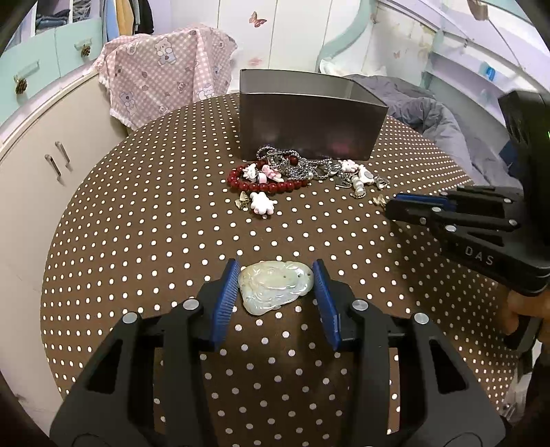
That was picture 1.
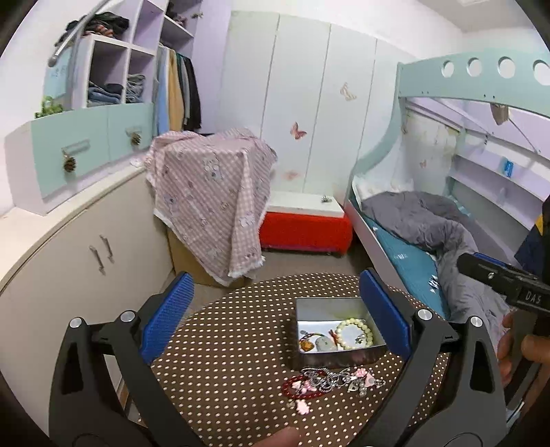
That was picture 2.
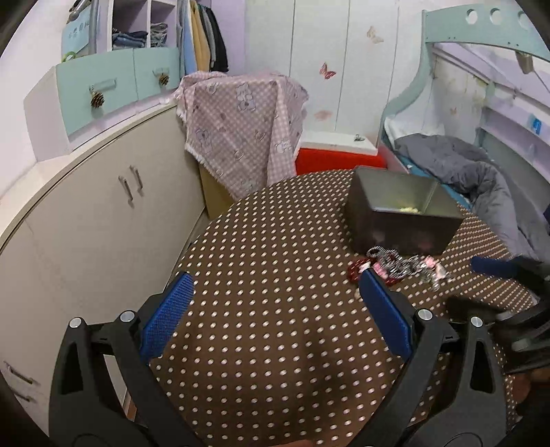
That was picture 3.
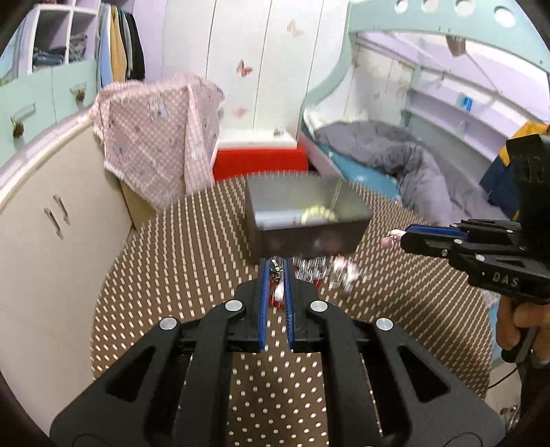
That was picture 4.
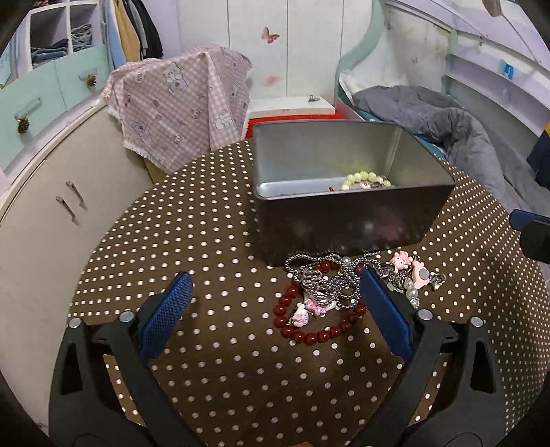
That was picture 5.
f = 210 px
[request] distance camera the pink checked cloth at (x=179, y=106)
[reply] 71.5 cm
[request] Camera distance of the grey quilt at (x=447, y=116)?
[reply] 71.1 cm
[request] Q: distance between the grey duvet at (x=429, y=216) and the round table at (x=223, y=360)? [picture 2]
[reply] 139.6 cm
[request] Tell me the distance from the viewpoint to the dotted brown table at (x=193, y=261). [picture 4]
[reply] 23.8 cm
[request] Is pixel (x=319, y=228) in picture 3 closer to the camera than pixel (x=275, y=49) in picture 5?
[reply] yes
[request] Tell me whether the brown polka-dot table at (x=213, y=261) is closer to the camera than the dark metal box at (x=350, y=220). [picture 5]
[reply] no
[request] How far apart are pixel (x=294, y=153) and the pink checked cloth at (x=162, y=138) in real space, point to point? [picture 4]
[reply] 91.6 cm
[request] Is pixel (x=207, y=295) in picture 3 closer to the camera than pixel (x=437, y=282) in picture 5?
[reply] no
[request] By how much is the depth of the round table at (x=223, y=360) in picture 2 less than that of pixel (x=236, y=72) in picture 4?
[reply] 104.4 cm
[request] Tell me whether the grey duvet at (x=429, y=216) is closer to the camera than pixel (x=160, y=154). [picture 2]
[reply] no
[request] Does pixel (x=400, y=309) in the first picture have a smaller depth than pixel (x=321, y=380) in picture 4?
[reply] yes
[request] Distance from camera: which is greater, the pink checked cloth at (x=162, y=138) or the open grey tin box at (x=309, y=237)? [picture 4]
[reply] the pink checked cloth
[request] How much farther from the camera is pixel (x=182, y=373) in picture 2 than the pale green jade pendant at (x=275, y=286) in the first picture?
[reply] 9.5 cm
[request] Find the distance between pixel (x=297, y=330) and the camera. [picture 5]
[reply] 11.8 cm
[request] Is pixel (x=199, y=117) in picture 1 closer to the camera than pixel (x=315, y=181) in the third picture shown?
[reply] yes
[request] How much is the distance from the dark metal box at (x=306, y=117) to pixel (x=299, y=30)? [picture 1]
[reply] 157.7 cm
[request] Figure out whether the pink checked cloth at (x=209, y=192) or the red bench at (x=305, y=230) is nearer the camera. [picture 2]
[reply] the pink checked cloth
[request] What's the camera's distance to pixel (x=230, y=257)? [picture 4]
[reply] 25.2 cm
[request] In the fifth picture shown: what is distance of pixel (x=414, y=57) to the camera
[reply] 112.7 cm
